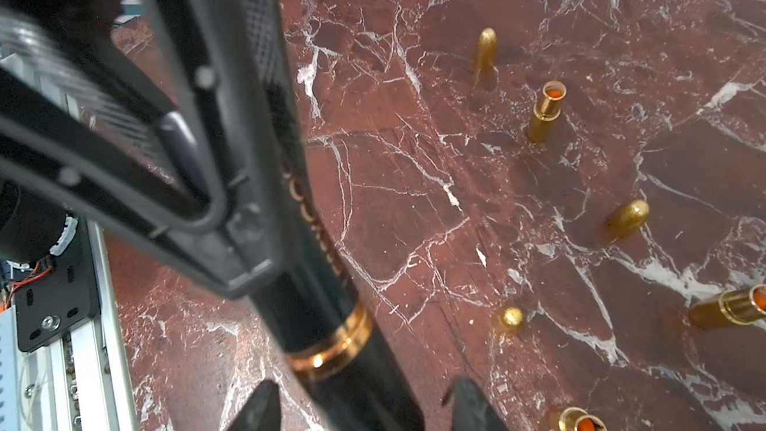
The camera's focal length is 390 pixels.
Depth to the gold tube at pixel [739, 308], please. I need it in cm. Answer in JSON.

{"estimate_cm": 23}

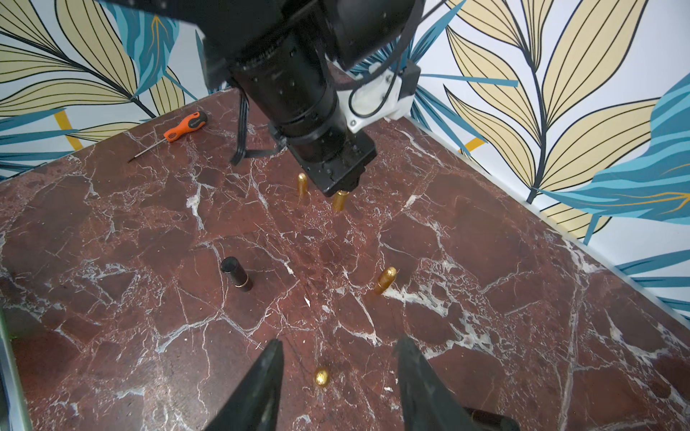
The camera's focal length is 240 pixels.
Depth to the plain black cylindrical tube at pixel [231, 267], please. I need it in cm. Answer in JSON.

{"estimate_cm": 28}

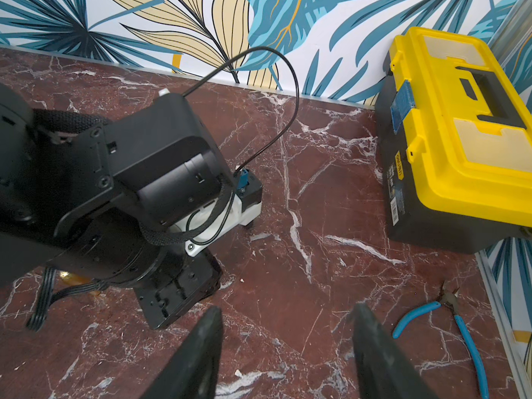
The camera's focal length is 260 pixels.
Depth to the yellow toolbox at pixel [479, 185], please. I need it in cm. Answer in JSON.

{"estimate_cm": 29}

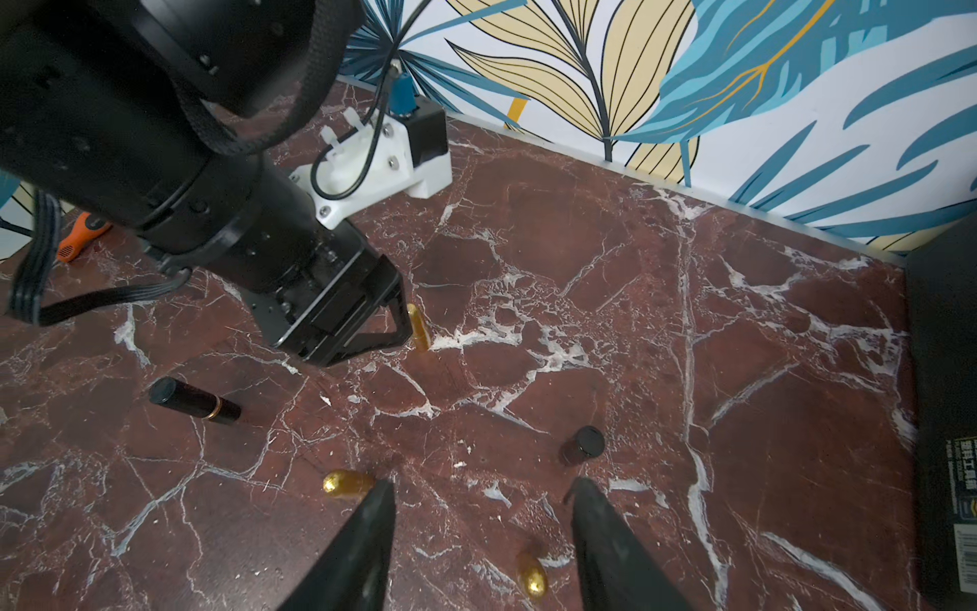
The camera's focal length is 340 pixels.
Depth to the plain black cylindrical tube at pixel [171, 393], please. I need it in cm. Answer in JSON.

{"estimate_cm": 26}

